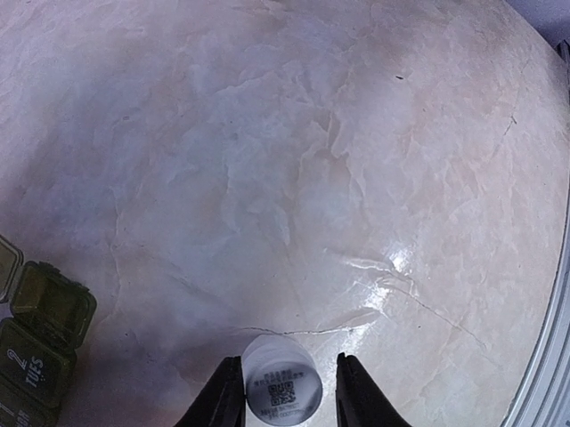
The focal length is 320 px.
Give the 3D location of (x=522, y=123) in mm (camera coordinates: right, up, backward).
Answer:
(210, 81, -217)

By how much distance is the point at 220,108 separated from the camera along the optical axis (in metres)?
0.163

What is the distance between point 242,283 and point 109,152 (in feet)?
0.319

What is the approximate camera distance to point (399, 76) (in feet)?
0.639

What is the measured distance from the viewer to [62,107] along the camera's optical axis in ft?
0.476

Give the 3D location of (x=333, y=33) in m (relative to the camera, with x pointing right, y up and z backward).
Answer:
(0.033, 0.126, -0.193)

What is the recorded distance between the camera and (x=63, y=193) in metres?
0.136

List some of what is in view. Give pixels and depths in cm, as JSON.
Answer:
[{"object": "white pill bottle", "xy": [281, 389], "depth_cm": 8.9}, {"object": "table", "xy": [295, 160], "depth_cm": 16.4}]

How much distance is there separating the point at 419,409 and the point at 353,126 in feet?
0.557

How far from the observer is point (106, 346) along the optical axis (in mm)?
124

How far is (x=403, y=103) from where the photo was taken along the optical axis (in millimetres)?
189

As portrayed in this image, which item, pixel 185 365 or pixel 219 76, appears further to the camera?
pixel 219 76

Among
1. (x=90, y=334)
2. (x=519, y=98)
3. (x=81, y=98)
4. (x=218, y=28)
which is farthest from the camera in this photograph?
(x=519, y=98)

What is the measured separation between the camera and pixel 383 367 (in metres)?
0.147

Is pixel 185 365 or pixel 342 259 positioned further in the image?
pixel 342 259

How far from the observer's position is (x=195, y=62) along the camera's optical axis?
0.167 meters

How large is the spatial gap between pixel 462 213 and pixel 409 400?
11.8 centimetres

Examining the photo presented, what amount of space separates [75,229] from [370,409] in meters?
0.149
